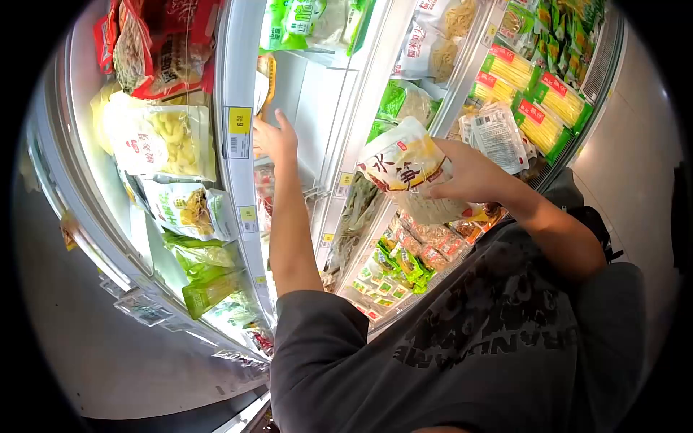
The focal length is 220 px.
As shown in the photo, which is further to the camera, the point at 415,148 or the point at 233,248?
the point at 233,248

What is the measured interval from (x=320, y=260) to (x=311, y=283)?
440 millimetres

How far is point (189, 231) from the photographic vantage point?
378mm

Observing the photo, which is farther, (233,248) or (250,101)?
(233,248)

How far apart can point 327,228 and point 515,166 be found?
0.63 m

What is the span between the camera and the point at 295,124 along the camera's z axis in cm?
54.7

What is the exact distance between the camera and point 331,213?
619mm

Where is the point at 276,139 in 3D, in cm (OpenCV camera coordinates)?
(-15.9, -16.5, 42.9)

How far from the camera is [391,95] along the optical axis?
22.22 inches

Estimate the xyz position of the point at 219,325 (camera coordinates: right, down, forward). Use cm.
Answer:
(-60.8, 50.3, 79.8)

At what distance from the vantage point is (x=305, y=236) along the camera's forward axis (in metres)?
0.42

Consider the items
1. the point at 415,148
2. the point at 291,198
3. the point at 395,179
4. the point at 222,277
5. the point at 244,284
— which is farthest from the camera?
the point at 244,284

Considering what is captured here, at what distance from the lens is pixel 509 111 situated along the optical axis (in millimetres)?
476

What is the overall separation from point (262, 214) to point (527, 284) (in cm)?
61.1

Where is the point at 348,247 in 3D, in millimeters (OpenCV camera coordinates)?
(-11, 121, 877)

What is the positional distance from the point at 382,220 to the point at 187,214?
67.2cm

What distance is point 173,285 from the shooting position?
0.56 metres

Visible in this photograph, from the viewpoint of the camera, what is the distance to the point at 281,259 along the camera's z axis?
376 millimetres

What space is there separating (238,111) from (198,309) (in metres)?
0.51

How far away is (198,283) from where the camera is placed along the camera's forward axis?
413 millimetres

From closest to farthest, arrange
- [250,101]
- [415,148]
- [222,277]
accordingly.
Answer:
[250,101]
[415,148]
[222,277]

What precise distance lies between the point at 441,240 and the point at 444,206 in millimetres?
712
